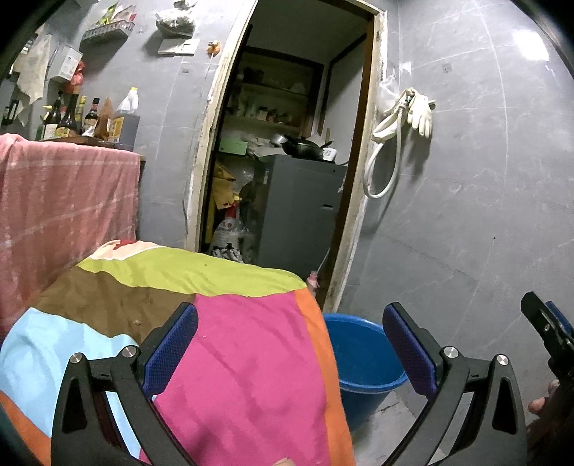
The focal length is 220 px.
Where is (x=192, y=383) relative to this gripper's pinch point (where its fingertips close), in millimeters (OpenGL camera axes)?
(-94, -105, -38)

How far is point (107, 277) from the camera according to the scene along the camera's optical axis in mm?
278

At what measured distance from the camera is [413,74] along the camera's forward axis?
0.70 metres

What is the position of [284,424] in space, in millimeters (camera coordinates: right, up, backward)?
(-4, -176, -157)

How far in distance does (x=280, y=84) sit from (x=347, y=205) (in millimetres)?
1630

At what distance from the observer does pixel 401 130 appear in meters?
0.83

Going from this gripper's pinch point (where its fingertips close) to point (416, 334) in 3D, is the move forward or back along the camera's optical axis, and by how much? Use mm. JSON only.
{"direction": "back", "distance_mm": 53}

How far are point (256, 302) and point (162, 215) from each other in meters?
0.63

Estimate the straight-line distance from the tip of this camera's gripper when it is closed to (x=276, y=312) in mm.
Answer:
203

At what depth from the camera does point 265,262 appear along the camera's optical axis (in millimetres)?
1313

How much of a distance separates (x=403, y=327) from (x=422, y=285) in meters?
0.77

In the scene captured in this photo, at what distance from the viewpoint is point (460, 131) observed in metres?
0.53

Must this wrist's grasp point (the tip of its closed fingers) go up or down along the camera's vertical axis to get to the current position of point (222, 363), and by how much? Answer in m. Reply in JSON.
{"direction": "down", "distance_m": 0.100}

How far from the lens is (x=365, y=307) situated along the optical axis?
1009 millimetres

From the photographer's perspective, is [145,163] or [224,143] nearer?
[145,163]

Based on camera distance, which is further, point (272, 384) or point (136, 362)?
point (272, 384)

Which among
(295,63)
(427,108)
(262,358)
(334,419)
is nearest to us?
(334,419)

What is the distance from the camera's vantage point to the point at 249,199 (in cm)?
168.0

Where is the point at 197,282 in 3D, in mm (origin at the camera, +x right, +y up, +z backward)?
(-161, -72, -362)

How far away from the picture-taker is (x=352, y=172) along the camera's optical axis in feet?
3.25

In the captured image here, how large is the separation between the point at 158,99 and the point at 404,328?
0.96 m

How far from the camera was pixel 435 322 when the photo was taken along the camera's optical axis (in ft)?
1.98

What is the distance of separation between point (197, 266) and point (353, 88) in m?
1.63

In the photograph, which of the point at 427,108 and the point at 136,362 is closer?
the point at 136,362

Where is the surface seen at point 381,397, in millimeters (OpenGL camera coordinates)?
(175, -292, -310)

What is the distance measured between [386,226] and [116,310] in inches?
39.37

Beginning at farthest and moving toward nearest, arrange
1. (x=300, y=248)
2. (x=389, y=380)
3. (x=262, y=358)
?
(x=300, y=248)
(x=389, y=380)
(x=262, y=358)
